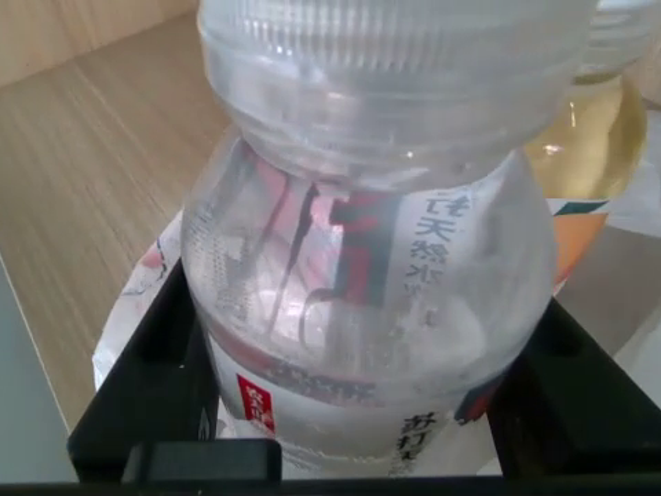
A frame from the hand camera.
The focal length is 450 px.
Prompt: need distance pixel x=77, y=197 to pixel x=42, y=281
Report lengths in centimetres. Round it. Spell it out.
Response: Eight centimetres.

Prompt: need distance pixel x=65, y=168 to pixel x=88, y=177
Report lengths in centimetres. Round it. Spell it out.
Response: Three centimetres.

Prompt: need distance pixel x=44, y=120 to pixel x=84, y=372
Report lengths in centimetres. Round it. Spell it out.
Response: Twenty-nine centimetres.

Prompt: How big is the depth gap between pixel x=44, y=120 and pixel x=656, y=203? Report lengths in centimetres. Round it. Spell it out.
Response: Twenty centimetres.

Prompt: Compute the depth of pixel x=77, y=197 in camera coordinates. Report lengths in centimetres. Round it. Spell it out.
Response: Thirty-five centimetres.

